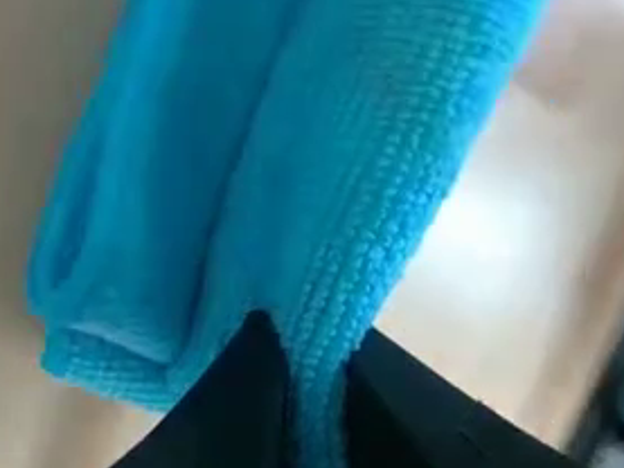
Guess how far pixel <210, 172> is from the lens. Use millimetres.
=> 111 mm
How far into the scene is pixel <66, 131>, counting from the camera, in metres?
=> 0.101 m
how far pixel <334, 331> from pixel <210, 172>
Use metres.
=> 0.034 m
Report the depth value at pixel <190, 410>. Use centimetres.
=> 7.3 cm
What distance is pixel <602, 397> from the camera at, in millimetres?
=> 207 mm
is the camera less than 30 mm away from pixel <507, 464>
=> no
